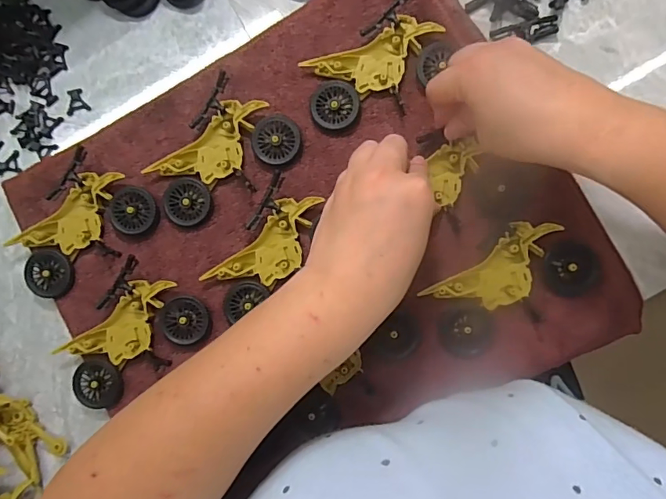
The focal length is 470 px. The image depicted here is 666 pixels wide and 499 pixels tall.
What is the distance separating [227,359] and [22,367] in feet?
0.757

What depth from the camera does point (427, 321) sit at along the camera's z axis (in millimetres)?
338

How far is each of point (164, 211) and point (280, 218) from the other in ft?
0.303

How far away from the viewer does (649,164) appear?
0.238m

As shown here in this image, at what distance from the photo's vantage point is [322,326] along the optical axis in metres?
0.254

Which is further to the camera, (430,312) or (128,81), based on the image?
(128,81)

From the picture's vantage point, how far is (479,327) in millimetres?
333

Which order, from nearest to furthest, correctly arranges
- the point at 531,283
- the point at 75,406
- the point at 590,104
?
the point at 590,104 → the point at 531,283 → the point at 75,406

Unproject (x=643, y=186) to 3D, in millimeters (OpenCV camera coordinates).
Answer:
(161, -32, 242)

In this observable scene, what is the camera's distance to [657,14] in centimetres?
35.5

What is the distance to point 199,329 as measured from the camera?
0.350m

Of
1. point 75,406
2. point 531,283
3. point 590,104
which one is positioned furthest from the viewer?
point 75,406

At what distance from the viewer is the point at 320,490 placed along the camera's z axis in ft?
0.829

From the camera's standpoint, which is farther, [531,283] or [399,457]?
[531,283]

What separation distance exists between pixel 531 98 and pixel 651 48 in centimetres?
17.3

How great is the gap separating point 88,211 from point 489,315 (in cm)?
31.7

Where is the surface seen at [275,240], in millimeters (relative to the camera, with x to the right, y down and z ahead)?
(-43, -7, 353)

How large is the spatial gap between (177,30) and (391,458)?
366mm

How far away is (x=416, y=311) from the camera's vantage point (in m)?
0.338

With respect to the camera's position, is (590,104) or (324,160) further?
(324,160)

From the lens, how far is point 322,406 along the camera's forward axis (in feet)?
1.113

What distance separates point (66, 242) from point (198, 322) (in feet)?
0.411

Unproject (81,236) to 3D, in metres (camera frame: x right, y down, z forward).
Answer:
(-0.197, -0.010, 0.366)
